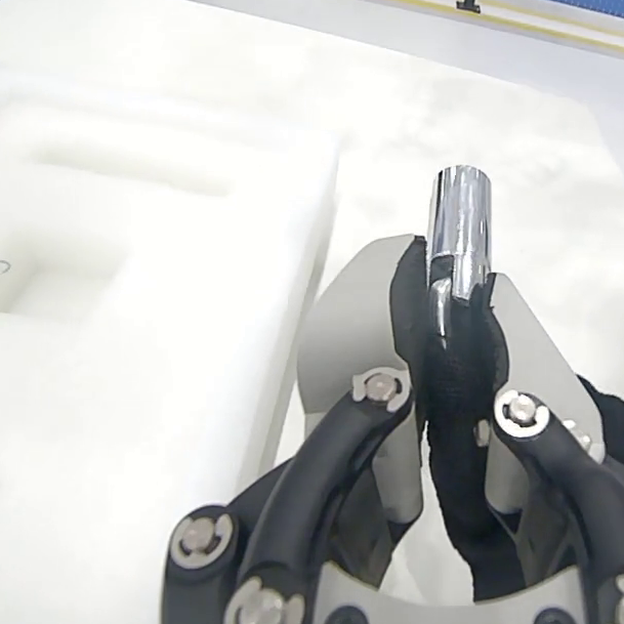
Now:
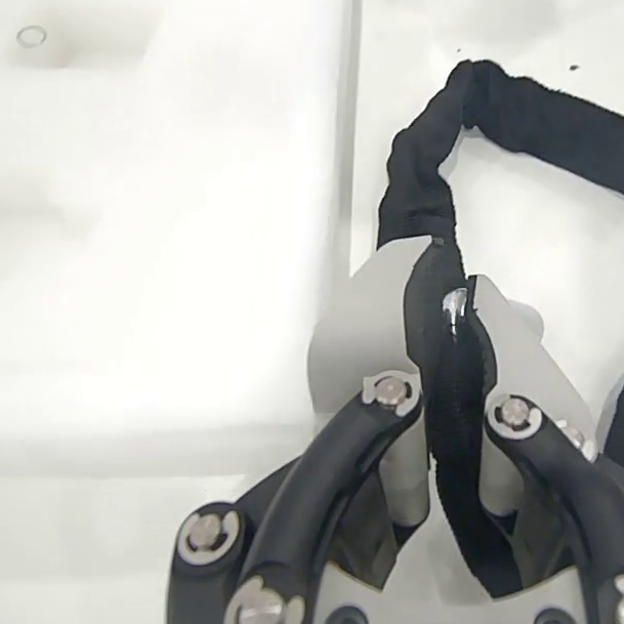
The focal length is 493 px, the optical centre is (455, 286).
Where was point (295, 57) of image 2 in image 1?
[237, 319]
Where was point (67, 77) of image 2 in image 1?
[13, 322]
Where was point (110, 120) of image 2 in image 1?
[39, 377]
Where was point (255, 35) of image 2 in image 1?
[207, 289]
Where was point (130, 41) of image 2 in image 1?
[89, 279]
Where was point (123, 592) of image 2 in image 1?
out of view
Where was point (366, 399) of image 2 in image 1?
on the gripper
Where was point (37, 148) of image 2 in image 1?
out of view
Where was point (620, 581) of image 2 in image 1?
on the gripper
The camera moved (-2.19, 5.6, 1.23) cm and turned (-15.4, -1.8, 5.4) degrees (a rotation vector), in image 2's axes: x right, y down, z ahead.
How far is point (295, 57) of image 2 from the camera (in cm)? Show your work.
Match in image 1: (237, 319)
Lens distortion: small
With the camera's turn undone = (237, 319) rotated by (15.4, 1.8, -5.4) degrees = (250, 206)
Parallax in y = 206 - 57 = 149 px
Pixels from centre = 206 - 286 = -80 px
Depth = (focal length * move down - pixels from centre * move ahead) / parallax = (493 * 5.6 - (-80) * 1.23) / 149 = (2760.8 - (-98.4)) / 149 = 2859.2 / 149 = 19.2 cm
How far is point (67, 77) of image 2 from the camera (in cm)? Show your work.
Match in image 1: (13, 322)
Lens distortion: too large to triangulate
Estimated depth ≈ 17.0 cm
